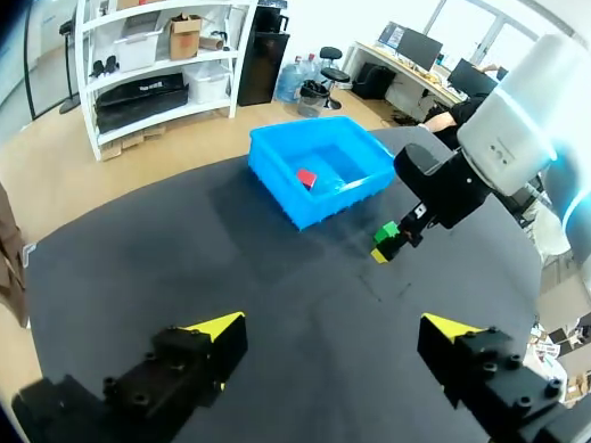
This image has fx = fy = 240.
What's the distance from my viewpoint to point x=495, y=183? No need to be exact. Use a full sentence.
From where the picture was taken, point x=495, y=183 is about 17 centimetres away.
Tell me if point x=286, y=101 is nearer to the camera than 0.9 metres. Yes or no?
No
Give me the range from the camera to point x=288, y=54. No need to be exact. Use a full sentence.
Relative to the camera, point x=288, y=54 sits at a depth of 186 centimetres.
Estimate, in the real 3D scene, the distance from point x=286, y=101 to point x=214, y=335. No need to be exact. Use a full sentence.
In the real scene, point x=286, y=101 and point x=214, y=335 are separated by 232 centimetres, point to point.
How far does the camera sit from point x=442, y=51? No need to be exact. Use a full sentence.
Point x=442, y=51 lies at roughly 215 centimetres from the camera.
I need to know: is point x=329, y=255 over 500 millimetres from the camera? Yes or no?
No
